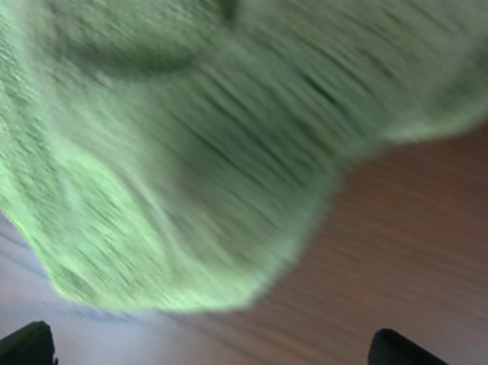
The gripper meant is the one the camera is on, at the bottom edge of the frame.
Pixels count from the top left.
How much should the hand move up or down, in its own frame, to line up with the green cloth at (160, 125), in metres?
Up 0.035m.

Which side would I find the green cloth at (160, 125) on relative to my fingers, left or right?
Left.

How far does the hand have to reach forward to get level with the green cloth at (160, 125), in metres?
0.104m.

